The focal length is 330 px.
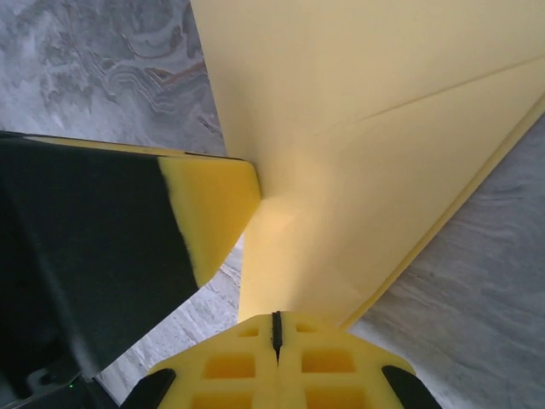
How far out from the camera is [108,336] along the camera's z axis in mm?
78

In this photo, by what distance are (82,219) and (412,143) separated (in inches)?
2.94

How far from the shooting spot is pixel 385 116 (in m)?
0.079

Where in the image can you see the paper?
[366, 128]

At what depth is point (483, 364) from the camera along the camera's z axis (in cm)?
7.7

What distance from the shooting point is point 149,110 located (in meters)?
0.153

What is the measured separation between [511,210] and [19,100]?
0.392 meters

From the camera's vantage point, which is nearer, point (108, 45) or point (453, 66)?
point (453, 66)

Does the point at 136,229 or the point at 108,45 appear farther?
the point at 108,45

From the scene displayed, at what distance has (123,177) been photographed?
72 millimetres

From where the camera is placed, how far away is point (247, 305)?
0.133 m

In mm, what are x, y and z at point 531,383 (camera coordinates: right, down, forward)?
(55, 38, 71)

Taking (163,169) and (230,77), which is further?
(230,77)

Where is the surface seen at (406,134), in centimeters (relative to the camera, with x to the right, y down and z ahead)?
(3.1, -1.6, 7.7)

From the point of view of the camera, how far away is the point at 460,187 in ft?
0.235

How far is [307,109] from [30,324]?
86 millimetres

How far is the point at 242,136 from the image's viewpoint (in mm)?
115
